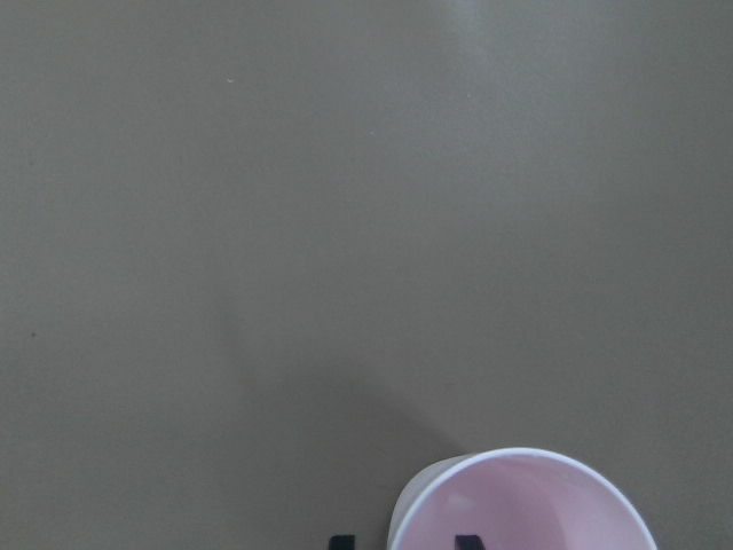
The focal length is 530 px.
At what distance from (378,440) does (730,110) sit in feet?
0.82

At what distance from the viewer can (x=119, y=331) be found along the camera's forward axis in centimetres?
23.3

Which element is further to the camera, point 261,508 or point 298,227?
point 298,227

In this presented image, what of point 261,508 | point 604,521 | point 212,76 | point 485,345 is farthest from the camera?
point 212,76

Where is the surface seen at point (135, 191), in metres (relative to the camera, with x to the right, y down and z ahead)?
(-0.108, -0.040, 0.249)

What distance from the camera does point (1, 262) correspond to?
0.778 ft

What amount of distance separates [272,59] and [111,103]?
0.08 m

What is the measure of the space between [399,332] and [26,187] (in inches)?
7.28

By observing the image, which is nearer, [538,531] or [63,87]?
[538,531]

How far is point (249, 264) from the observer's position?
244 mm

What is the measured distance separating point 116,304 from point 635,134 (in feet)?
0.87

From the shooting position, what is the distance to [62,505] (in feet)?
0.71

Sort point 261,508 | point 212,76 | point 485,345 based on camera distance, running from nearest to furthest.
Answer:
point 261,508 < point 485,345 < point 212,76

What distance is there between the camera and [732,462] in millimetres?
235

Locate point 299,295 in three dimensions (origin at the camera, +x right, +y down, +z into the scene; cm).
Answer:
(-3.1, 0.8, 24.2)

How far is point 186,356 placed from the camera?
23.2 centimetres

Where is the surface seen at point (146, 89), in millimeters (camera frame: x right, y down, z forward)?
(-109, -93, 262)

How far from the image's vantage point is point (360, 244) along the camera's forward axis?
249 mm

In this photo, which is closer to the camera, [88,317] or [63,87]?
[88,317]

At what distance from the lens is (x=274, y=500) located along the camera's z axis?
8.67 inches

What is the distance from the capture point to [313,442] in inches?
8.92

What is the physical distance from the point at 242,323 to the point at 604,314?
16.6 cm

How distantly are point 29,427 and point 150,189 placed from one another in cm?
11.5
